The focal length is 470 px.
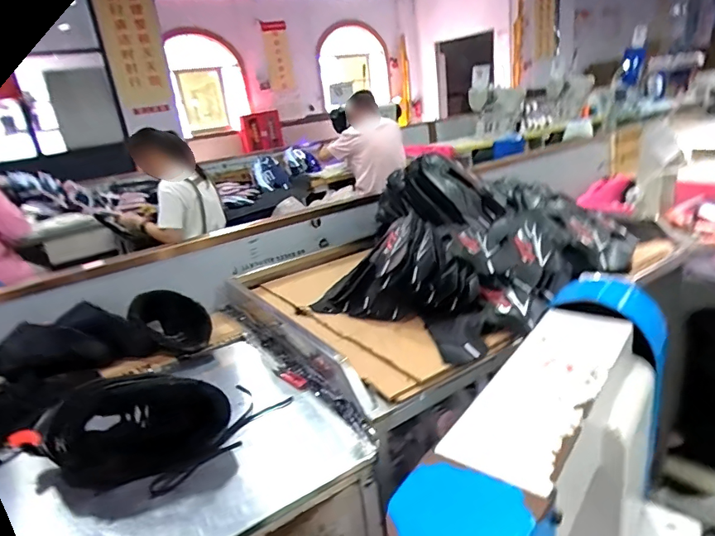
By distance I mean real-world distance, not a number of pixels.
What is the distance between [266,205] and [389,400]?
197.2cm

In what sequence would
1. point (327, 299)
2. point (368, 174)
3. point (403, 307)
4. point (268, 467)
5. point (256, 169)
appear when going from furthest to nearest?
1. point (256, 169)
2. point (368, 174)
3. point (327, 299)
4. point (403, 307)
5. point (268, 467)

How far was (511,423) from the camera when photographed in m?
0.377

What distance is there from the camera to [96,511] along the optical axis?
0.612 metres

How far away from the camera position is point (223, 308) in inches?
45.14

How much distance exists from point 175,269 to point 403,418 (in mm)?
715

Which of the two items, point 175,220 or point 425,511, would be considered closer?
point 425,511

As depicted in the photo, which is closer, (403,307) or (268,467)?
(268,467)

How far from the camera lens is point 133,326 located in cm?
98.5

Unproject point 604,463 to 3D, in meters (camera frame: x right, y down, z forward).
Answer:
(0.225, 0.178, 0.428)

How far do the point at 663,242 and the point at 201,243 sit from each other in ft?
3.618

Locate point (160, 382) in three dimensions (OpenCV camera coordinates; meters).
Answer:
(-0.276, 0.160, 0.655)

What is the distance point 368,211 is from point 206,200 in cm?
114.5

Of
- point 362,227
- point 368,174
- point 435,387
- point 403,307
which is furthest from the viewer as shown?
point 368,174

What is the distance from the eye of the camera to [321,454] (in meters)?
0.645

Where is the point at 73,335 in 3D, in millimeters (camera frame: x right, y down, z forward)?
(-560, 133, 924)

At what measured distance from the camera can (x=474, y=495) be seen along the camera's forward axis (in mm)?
325

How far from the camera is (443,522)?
31.1 cm

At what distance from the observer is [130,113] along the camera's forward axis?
161.4 centimetres

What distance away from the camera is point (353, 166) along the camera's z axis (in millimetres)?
2658

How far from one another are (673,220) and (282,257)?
1.070 m

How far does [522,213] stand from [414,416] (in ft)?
1.737

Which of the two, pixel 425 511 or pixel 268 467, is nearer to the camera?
pixel 425 511
